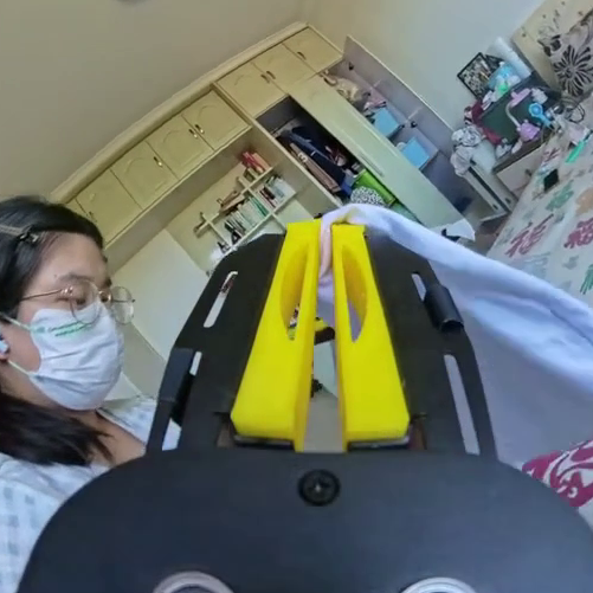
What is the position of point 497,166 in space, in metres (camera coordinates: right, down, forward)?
(1.480, -0.910, 2.035)

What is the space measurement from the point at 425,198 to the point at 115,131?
2971mm

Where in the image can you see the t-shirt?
(560, 359)

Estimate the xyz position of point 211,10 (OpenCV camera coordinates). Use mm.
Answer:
(-755, -2236, 1991)

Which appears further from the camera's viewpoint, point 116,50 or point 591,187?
point 116,50

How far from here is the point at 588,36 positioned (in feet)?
3.167

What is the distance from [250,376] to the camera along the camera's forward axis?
7.3 centimetres

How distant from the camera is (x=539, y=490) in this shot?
0.045 meters

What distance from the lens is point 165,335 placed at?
129.43 inches

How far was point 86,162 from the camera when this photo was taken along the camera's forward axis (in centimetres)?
255.7

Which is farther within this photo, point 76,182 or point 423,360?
point 76,182

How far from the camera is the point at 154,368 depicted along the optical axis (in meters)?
3.081

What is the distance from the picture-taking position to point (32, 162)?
2.008 m

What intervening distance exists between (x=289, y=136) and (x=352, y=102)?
31.30 inches

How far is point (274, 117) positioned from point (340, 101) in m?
0.694

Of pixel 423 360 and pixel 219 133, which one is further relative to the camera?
pixel 219 133

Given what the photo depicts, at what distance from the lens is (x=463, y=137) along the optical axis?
85.98 inches

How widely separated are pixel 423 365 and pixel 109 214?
10.759ft
